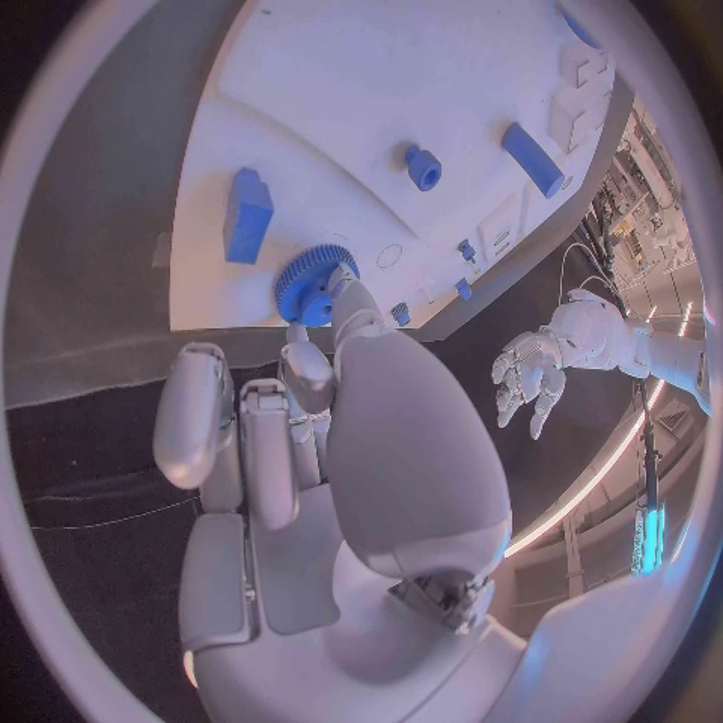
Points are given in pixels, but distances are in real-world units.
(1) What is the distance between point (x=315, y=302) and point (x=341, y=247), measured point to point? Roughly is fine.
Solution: 3cm
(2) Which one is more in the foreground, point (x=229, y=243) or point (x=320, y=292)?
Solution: point (x=229, y=243)
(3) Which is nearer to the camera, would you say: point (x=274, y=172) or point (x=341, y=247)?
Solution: point (x=274, y=172)
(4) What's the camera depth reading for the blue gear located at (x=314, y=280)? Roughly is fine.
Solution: 12cm
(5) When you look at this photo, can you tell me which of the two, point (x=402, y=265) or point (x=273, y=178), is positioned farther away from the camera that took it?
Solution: point (x=402, y=265)
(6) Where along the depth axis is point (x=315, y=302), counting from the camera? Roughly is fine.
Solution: 12cm
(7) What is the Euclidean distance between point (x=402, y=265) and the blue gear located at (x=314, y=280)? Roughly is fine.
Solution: 9cm
